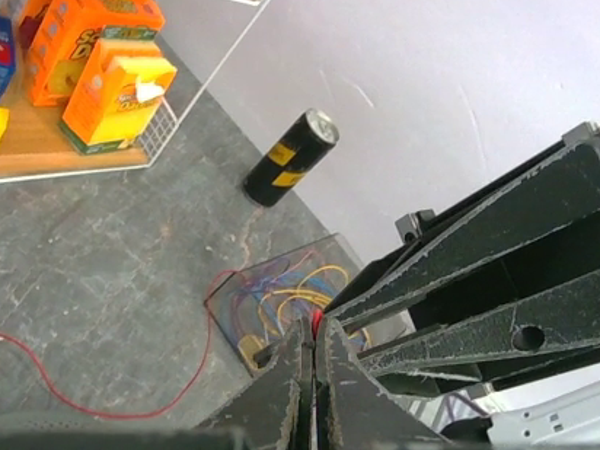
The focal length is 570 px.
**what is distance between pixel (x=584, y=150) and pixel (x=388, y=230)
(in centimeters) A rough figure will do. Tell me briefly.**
In the real scene, pixel (x=584, y=150) and pixel (x=388, y=230) are separated by 72 centimeters, point to point.

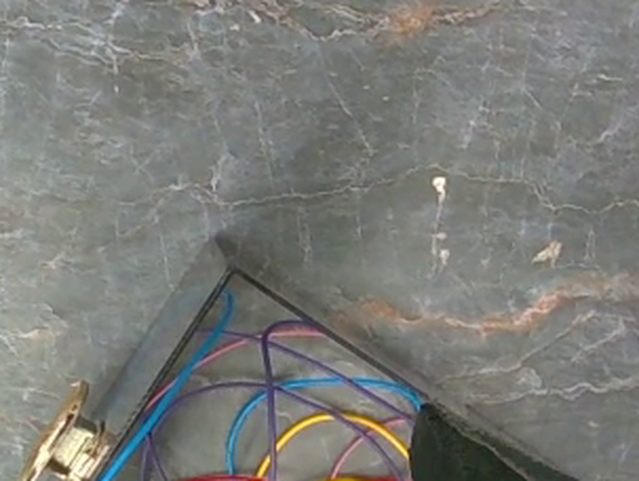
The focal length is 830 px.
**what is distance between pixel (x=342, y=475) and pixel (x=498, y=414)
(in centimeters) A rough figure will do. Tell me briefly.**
In the real scene, pixel (x=342, y=475) and pixel (x=498, y=414) are separated by 6 centimeters, point to point.

